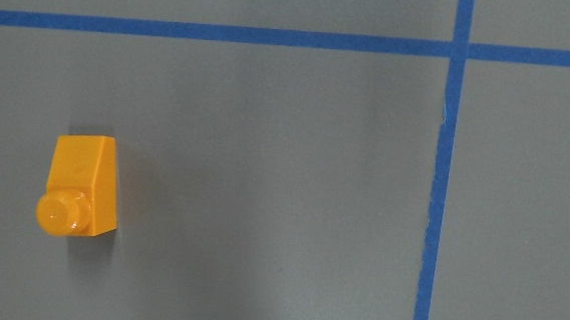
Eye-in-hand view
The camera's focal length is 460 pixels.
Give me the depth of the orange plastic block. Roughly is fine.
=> roughly 281 mm
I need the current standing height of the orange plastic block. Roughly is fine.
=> roughly 54 mm
